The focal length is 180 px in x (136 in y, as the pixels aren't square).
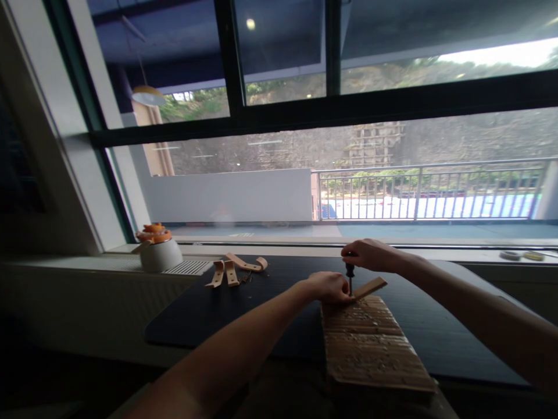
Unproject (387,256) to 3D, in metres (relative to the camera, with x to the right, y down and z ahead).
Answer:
(0.168, 0.095, 0.274)

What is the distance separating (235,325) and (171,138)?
0.877m

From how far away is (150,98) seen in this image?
1.910m

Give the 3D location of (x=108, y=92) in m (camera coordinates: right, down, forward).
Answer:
(-0.782, -0.712, 0.851)

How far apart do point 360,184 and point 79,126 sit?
3.157m

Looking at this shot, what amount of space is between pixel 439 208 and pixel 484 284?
10.996 feet

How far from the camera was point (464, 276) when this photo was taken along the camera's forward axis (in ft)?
1.521

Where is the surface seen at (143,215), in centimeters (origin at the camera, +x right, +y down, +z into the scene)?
(-75.8, 4.5, 104.6)

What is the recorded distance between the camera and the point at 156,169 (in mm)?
3705

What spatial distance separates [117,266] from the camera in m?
0.726

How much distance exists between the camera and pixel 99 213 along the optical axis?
0.861 meters

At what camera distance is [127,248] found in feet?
3.107

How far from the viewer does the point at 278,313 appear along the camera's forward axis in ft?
0.843

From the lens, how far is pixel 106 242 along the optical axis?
34.48 inches

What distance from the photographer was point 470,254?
629 millimetres
